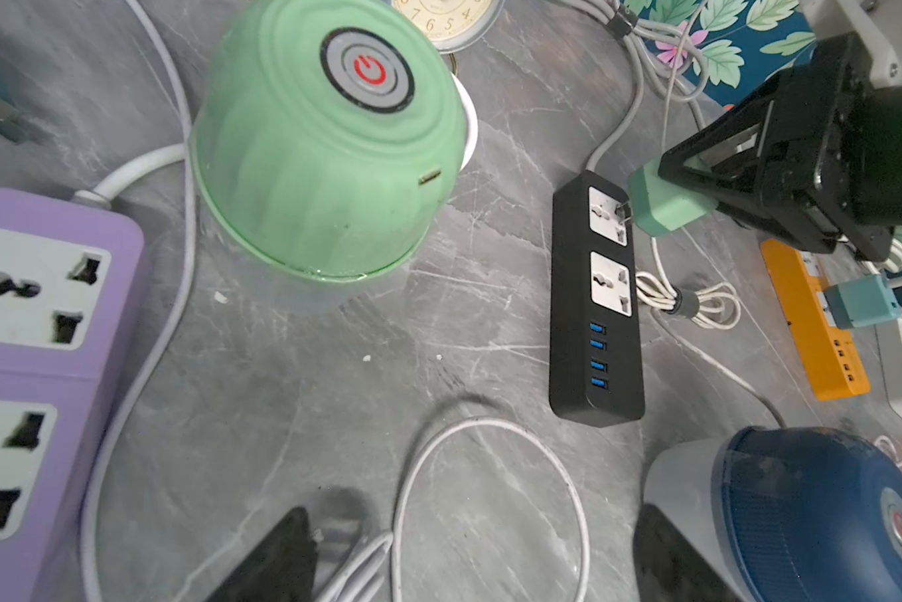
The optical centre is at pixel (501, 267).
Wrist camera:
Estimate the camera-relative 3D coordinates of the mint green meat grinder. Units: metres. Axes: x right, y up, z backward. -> -0.043, 0.032, -0.121
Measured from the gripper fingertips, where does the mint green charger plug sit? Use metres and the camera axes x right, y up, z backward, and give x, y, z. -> 0.111, 0.089, -0.171
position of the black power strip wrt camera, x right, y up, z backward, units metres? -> 0.071, -0.024, -0.272
